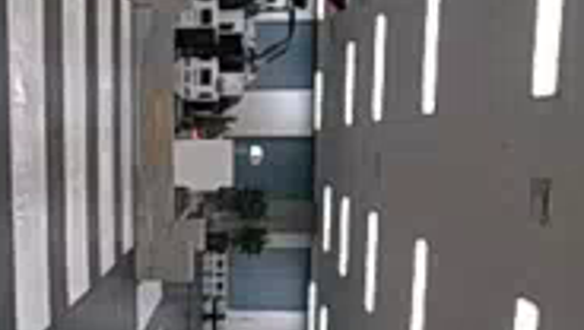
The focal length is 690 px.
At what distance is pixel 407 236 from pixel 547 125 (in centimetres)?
304.3

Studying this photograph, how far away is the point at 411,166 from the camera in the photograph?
23.364 feet

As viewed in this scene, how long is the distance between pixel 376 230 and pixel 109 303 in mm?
4129

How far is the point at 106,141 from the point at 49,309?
71.84 inches

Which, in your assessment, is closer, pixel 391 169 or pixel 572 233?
pixel 572 233

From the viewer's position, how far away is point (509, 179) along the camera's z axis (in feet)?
15.293

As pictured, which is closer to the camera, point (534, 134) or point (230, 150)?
point (534, 134)

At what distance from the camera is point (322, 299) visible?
41.302 ft

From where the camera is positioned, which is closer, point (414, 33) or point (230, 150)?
point (414, 33)

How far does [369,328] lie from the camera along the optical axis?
858.8 centimetres

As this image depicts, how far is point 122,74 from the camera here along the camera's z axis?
5.629 metres

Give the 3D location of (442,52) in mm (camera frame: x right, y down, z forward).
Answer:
(1195, -915, 6209)

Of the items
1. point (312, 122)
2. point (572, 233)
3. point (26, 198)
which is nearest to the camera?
point (26, 198)

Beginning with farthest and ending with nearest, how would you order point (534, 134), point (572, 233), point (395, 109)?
point (395, 109), point (534, 134), point (572, 233)

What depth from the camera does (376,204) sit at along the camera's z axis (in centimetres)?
856.0

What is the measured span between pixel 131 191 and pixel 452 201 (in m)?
2.687

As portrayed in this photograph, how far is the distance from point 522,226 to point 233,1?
632.8cm

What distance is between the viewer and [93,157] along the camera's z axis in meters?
4.604

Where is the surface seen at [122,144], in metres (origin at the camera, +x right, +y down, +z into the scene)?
(-1.409, -0.180, 5.622)

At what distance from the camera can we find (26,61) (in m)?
3.155

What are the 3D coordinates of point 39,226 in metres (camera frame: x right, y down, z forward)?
(-1.269, 0.304, 3.310)

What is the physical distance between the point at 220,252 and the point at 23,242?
10.359m

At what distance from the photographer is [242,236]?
525.66 inches
